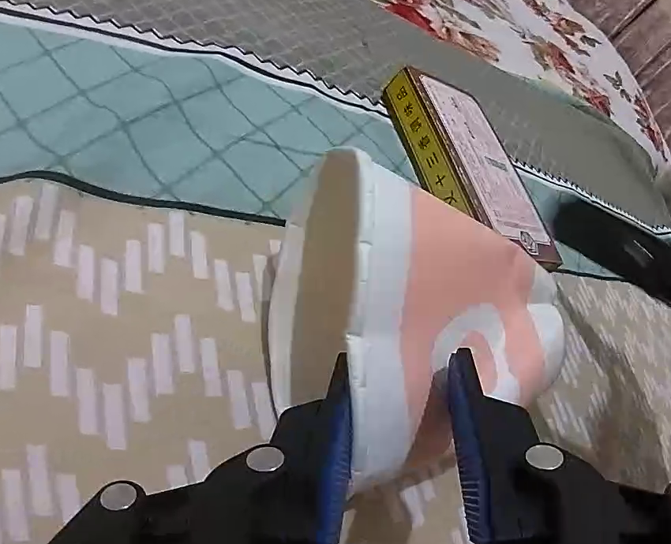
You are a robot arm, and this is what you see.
1. Say whether the point at (144, 355) is located less than 10 in from the camera that shot this. Write 1 for yes and 0 for no.
1
2. Camera-to-point at (661, 206) range?
20.3 in
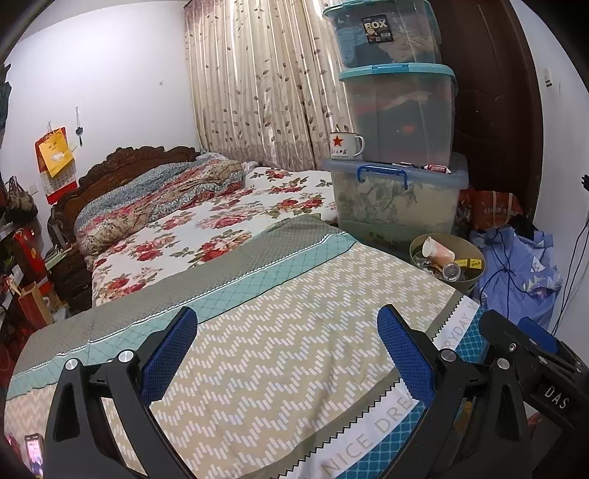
3. Say whether the point at (424, 351) is located less than 1.4 in from the camera that shot this. Write 1 for yes and 0 for no.
0
4. Camera-to-point at (216, 283) range?
19.5 in
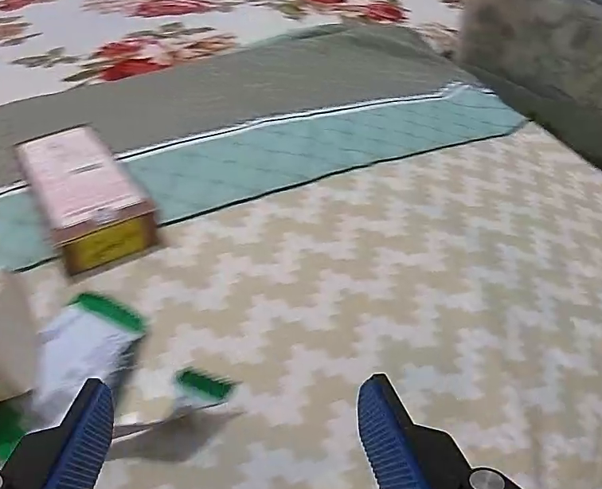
5. Say whether the point at (428, 33) is located less than 10 in from the camera that shot this. Write 1 for yes and 0 for no.
0
6. Camera-to-point at (130, 141) range?
13.6 in
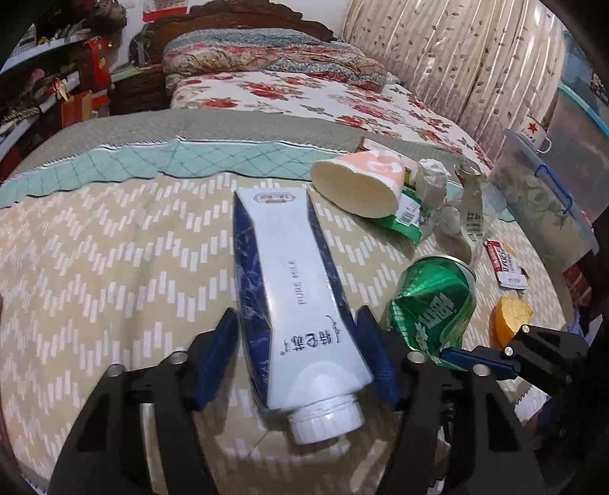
7. Say whether the point at (181, 275) is located less than 2 in from the camera that shot this. Write 1 for yes and 0 for no.
0
8. Camera-to-point at (213, 442) range?
3.4 in
